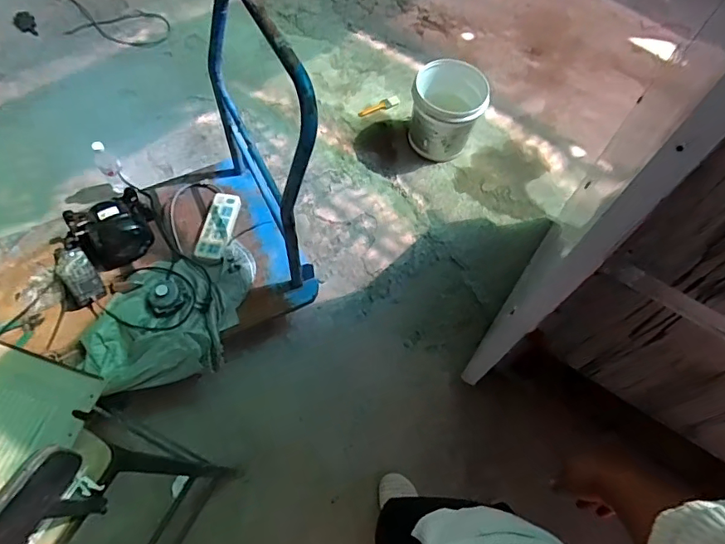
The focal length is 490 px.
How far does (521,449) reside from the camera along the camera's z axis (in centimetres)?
140.7

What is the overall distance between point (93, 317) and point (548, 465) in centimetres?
130.7

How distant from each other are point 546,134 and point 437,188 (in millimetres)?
549

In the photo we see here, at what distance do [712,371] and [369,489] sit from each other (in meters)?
0.929

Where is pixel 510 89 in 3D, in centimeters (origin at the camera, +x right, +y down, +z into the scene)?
(61.4, -75.8, 204.0)

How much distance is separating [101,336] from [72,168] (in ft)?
2.811

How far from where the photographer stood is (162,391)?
4.456 ft

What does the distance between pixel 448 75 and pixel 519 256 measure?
66.4 cm

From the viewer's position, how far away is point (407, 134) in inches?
73.55

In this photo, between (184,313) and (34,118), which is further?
(34,118)

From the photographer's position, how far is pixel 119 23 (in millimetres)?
2045

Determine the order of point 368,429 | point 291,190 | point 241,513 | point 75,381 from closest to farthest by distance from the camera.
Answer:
point 75,381
point 291,190
point 241,513
point 368,429

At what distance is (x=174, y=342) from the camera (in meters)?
1.241

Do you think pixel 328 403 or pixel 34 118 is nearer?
pixel 328 403

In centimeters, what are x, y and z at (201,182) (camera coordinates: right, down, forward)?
(-49.9, -28.0, 153.0)

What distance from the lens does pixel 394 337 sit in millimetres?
1550

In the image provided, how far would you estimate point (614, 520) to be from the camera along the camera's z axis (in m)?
1.271

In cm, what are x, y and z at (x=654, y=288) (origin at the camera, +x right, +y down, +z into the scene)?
(44.4, 2.5, 74.9)

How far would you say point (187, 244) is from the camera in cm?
144.1

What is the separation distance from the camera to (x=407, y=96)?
6.248ft

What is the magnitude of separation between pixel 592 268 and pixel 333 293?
90.3 cm

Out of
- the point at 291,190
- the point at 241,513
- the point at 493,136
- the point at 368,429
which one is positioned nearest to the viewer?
the point at 291,190
